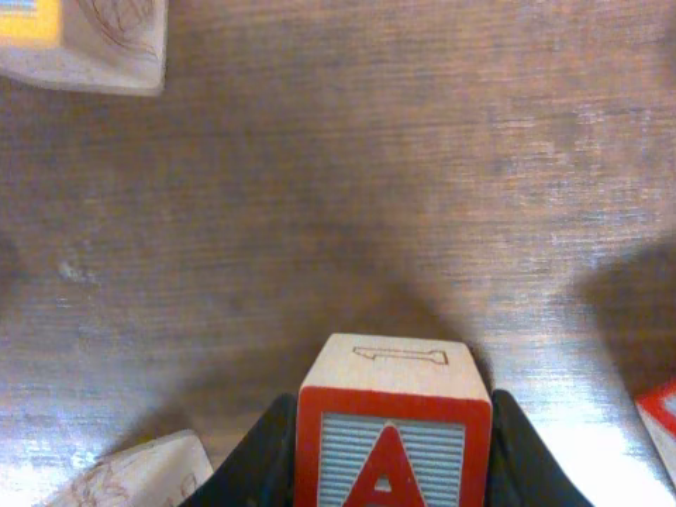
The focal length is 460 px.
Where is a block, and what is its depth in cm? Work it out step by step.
Position in the image: (395, 400)
Opposite edges: (298, 419), (491, 425)
Size in pixels = sqrt((491 - 298)**2 + (425 - 419)**2) = 193 px
Physical size ~ 3.0 cm
Distance from the camera = focal length * physical size / size in pixels = 460 * 3.0 / 193 = 7.2 cm
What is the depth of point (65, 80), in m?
0.10
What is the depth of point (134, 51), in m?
0.09
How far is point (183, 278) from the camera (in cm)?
10.6
